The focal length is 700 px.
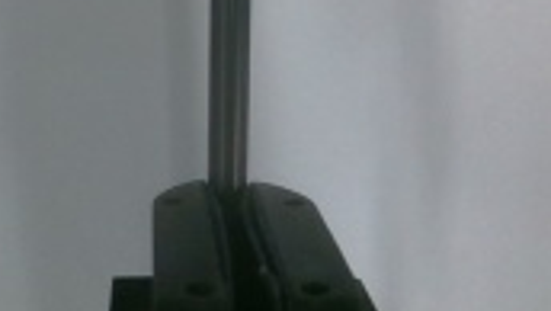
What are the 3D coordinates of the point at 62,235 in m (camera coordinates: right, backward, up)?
(-0.052, -0.162, -0.019)

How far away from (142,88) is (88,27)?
0.065 feet

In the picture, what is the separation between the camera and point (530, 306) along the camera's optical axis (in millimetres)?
161

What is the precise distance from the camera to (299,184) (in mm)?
162

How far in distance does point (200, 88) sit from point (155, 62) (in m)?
0.012

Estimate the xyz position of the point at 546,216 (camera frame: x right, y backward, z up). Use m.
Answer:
(0.058, -0.161, -0.014)

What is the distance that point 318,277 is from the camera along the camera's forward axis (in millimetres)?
79

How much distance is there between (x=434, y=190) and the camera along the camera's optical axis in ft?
0.531

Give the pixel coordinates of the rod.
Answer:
[229, 8]

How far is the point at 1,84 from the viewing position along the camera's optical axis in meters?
0.163

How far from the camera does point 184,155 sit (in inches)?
6.37

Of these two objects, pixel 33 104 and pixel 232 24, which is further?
pixel 33 104

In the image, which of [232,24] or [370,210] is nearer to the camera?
[232,24]

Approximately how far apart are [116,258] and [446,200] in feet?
0.251

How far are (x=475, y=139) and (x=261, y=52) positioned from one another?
0.051 m

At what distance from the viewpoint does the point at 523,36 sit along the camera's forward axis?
0.162m

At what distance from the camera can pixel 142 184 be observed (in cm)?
16.2
